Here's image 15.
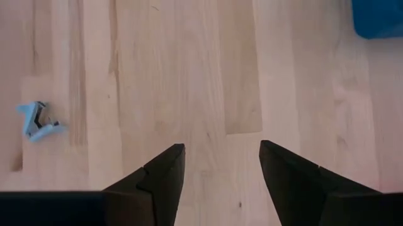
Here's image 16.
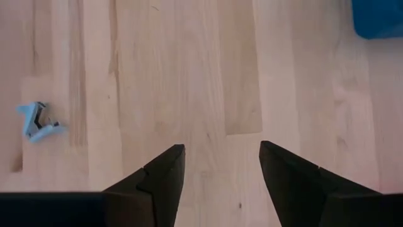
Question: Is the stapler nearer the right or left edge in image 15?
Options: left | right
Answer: left

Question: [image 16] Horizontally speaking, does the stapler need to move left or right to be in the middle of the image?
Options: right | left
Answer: right

